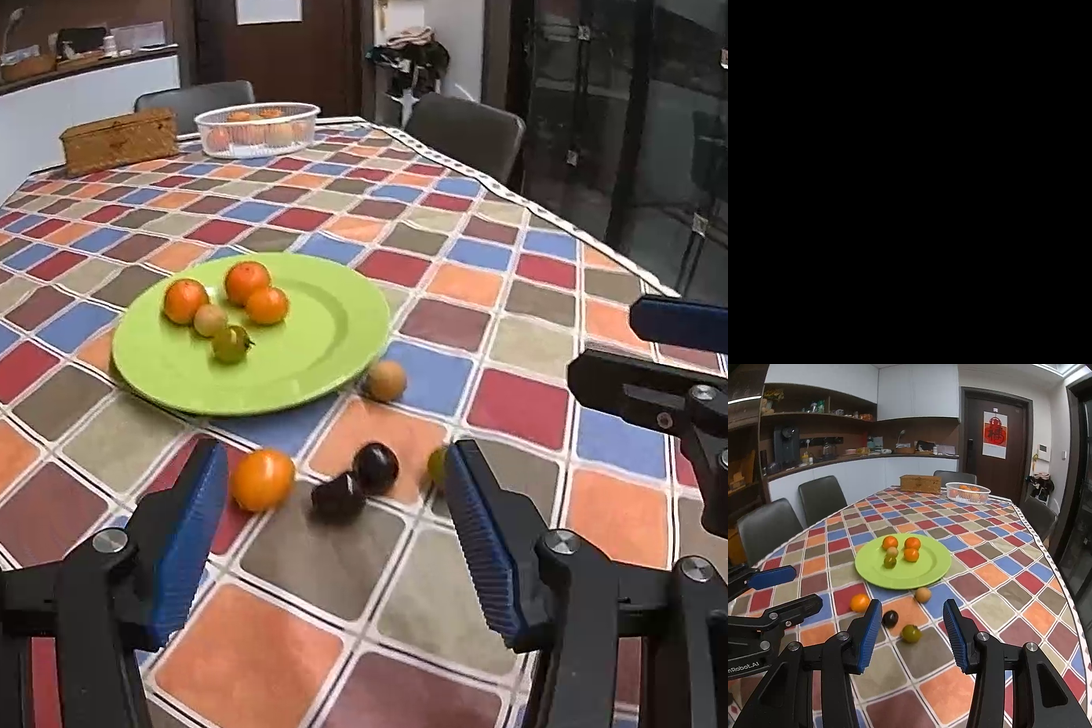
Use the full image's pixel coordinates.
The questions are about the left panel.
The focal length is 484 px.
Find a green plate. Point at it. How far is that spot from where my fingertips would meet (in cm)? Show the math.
Where the fingertips would meet: pixel (335, 452), depth ≈ 13.1 cm
Green plate: pixel (310, 358), depth ≈ 34.4 cm
Ahead = object depth - fingertip depth = 34.4 - 13.1 = 21.3 cm
Right of the fingertips ≈ -1.8 cm
Down from the fingertips ≈ -1.2 cm
Total distance = √(ahead² + right² + down²) = √(21.3² + (-1.8)² + (-1.2)²) = 21.4 cm
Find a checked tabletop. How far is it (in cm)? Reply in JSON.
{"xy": [263, 649], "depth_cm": 17.7}
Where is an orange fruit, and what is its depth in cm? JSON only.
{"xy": [262, 479], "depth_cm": 23.3}
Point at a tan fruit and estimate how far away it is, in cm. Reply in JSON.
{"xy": [384, 380], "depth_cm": 30.3}
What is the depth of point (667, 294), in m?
0.415
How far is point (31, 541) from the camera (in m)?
0.213
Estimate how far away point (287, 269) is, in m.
0.437
